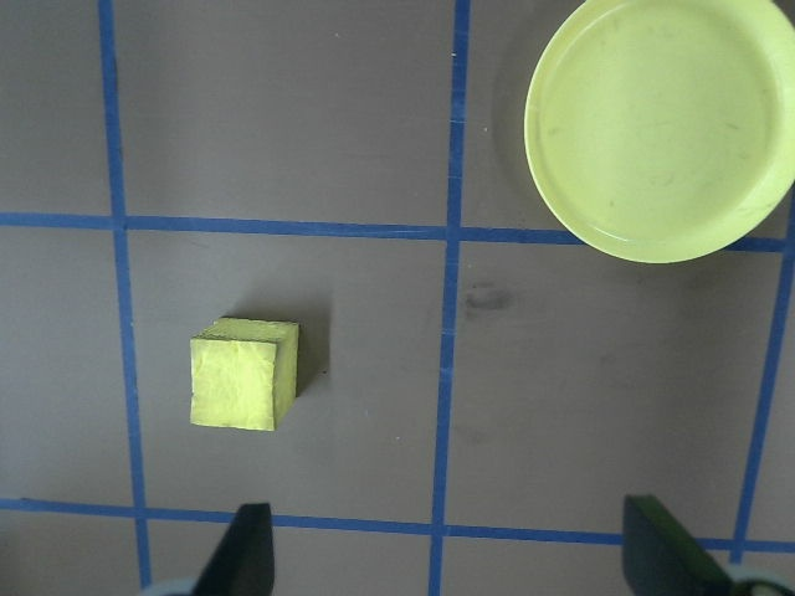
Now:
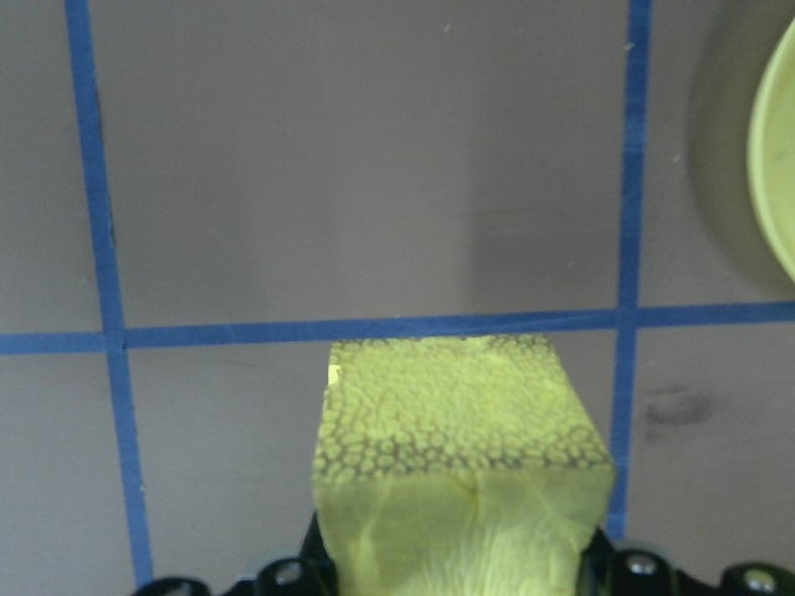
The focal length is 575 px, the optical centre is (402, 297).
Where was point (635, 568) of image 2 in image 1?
on the gripper
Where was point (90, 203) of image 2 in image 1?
[108, 131]
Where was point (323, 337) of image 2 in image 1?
[253, 231]
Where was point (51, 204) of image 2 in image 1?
[83, 130]
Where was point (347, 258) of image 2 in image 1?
[270, 180]
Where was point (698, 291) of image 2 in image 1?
[500, 219]
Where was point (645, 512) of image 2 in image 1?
[463, 368]
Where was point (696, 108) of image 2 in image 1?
[500, 96]
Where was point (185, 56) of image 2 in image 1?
[172, 40]
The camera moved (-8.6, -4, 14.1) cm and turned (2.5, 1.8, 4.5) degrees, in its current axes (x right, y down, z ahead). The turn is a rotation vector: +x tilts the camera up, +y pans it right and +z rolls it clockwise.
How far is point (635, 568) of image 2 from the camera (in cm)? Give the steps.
Match in image 1: it moves with the camera, so can't triangulate
Depth ≈ 11.0 cm
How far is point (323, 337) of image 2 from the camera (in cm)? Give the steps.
Match in image 1: (253, 231)
Lens distortion: small
Without the rotation = (253, 231) rotated by (-2.5, -1.8, -4.5) degrees = (230, 268)
Shift in x = 230 - 323 = -93 px
Pixels from centre = 230 - 402 = -172 px
Depth = (focal length × move right - pixels from centre × move ahead) / shift = (575 × (-8.6) - (-172) × 14.1) / (-93) = (-4945 - (-2425.2)) / (-93) = -2519.8 / (-93) = 27.1 cm
